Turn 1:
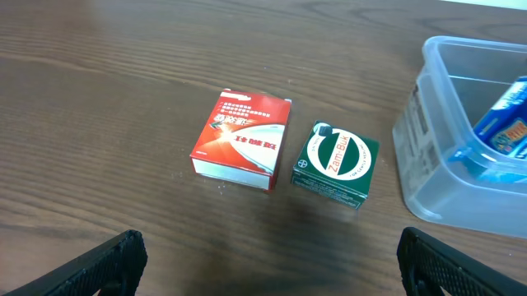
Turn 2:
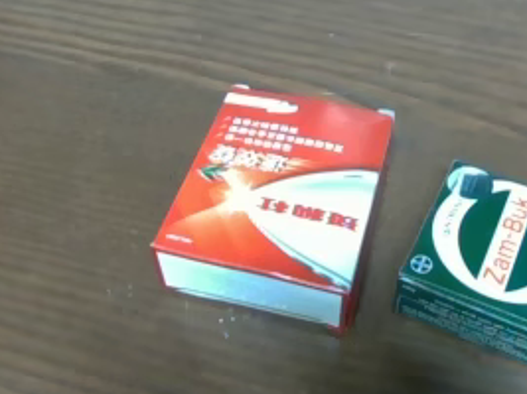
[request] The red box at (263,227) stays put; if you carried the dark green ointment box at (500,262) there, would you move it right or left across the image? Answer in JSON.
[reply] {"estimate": "left"}
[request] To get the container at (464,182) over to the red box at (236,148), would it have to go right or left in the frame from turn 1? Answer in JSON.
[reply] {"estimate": "left"}
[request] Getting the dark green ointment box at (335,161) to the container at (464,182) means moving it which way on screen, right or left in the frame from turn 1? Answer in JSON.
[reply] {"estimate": "right"}
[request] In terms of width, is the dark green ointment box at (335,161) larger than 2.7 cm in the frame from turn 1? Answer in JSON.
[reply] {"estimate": true}
